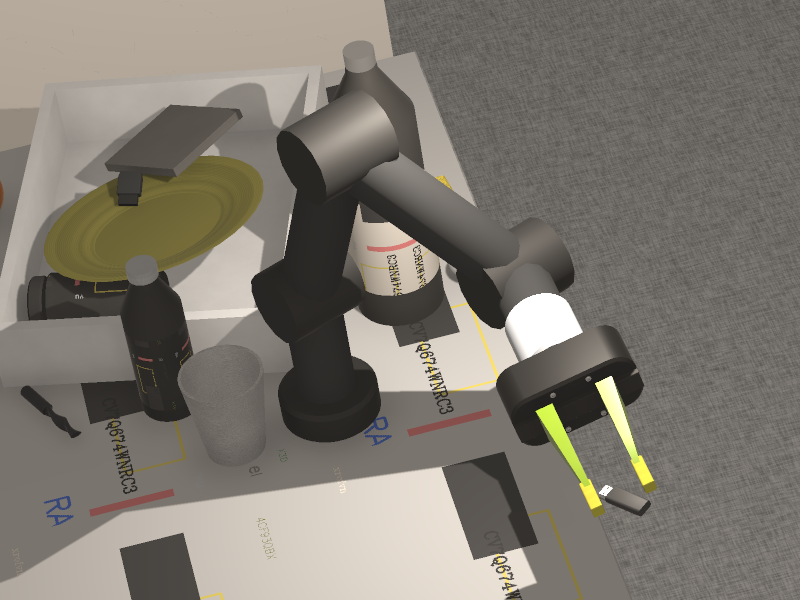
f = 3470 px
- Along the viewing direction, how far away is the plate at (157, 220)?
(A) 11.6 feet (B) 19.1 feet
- (A)
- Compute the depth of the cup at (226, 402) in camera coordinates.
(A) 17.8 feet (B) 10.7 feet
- (B)
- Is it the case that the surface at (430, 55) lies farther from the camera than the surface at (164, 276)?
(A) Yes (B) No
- (A)
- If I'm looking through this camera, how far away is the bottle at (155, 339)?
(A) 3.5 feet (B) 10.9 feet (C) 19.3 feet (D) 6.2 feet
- (B)
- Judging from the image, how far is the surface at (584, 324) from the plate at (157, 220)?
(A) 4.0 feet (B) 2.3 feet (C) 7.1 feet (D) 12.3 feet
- (A)
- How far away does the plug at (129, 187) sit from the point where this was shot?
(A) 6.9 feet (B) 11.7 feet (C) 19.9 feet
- (B)
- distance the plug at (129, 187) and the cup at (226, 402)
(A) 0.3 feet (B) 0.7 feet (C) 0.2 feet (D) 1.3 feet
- (D)
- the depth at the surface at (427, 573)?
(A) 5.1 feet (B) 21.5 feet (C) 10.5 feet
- (C)
